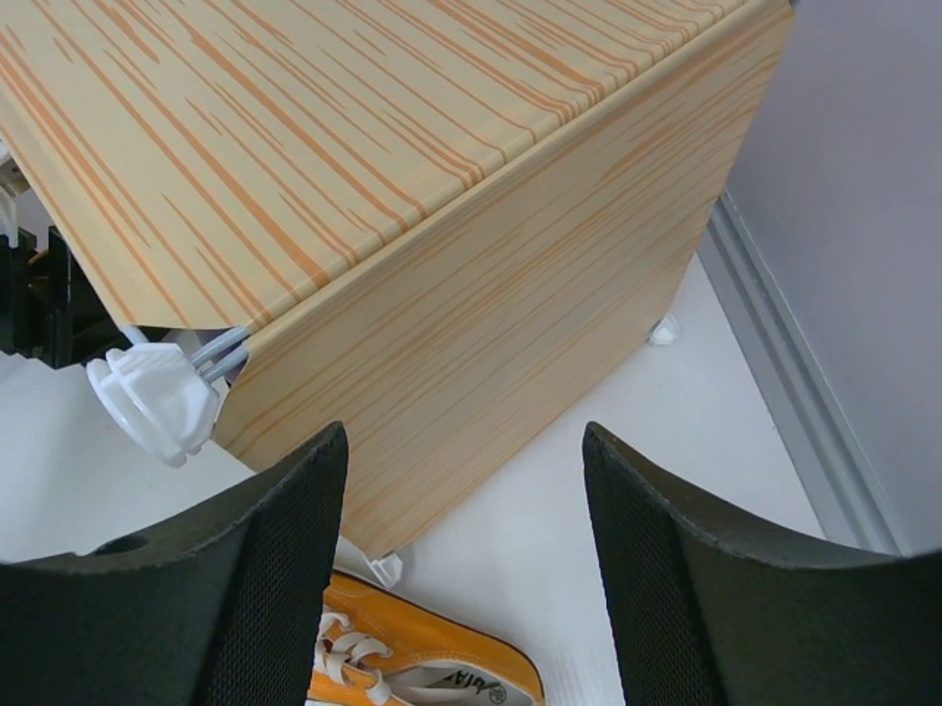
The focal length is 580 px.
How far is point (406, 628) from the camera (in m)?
0.38
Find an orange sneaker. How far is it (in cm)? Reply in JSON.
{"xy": [427, 669], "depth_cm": 36.5}
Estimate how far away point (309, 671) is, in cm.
11.4
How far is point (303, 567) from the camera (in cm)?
11.0
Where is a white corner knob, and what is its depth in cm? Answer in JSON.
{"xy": [155, 400], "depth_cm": 14.0}
